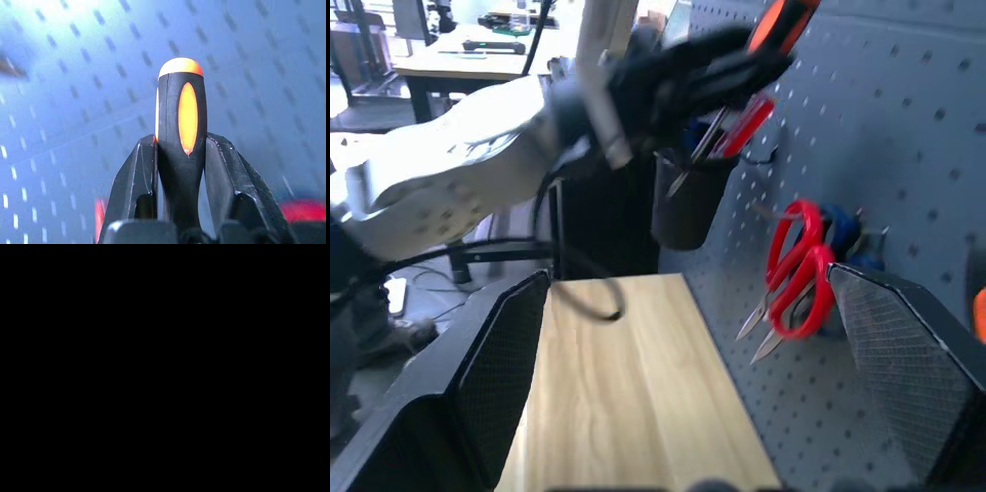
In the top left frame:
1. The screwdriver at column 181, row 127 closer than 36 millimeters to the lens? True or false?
false
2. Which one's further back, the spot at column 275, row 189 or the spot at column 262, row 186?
spot at column 275, row 189
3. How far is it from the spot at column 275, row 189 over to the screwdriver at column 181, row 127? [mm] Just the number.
134
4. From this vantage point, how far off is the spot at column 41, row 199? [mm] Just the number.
200
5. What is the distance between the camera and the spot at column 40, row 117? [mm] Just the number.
193
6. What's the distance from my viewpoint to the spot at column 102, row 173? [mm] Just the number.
190
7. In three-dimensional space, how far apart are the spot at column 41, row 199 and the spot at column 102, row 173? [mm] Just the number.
73
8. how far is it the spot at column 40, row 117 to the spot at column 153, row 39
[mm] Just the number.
131
